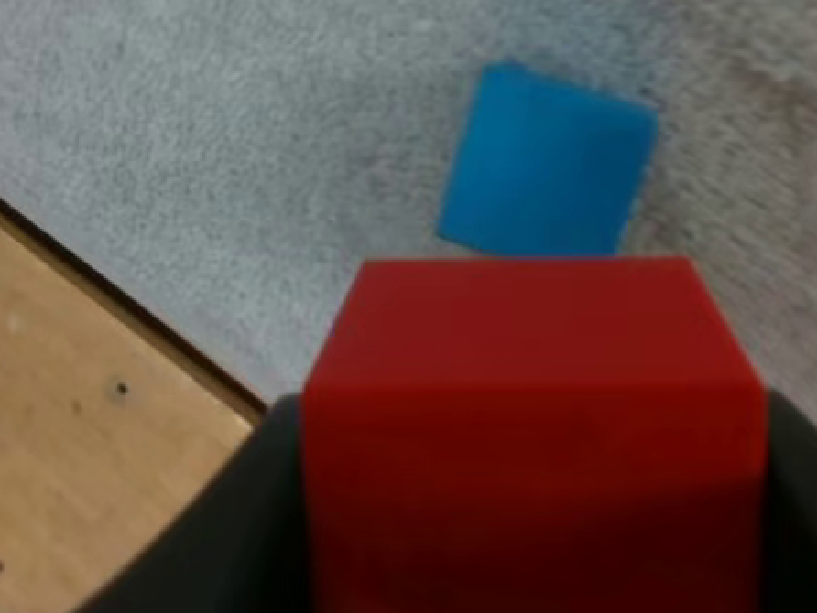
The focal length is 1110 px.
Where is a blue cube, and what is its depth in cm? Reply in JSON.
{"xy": [550, 165], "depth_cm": 25.4}
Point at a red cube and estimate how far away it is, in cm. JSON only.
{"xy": [533, 427], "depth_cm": 10.0}
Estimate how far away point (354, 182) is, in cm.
30.4
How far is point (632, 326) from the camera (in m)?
0.12
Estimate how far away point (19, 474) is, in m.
0.33
